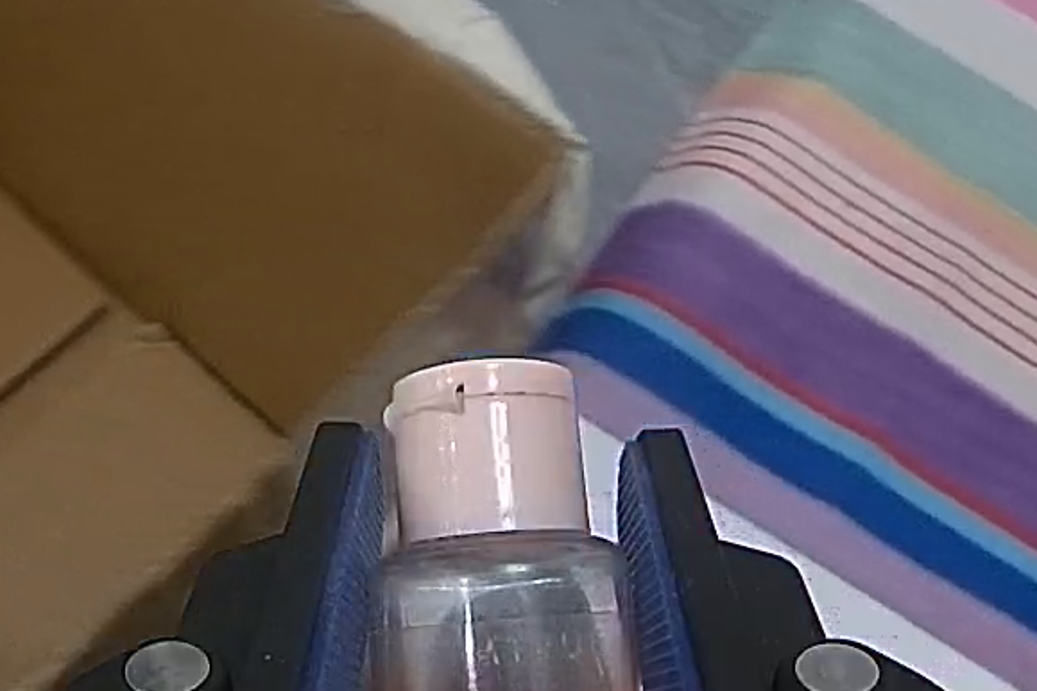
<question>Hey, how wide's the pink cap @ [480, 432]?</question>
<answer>20 millimetres</answer>
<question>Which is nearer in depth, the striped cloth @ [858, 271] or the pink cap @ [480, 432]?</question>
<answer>the pink cap</answer>
